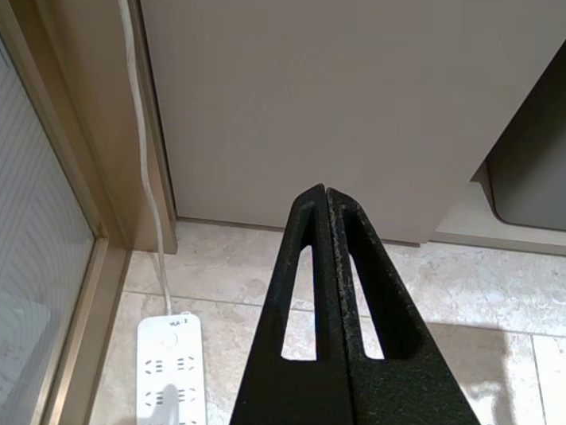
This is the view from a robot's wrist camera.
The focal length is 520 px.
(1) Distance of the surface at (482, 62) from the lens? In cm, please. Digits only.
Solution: 51.9
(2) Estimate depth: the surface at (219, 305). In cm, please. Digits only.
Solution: 78.5
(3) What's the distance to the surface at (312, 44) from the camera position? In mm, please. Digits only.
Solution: 511
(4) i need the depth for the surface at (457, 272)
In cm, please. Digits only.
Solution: 84.4
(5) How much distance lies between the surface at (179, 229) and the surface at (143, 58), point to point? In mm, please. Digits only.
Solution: 363
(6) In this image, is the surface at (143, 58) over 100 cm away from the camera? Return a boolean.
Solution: false
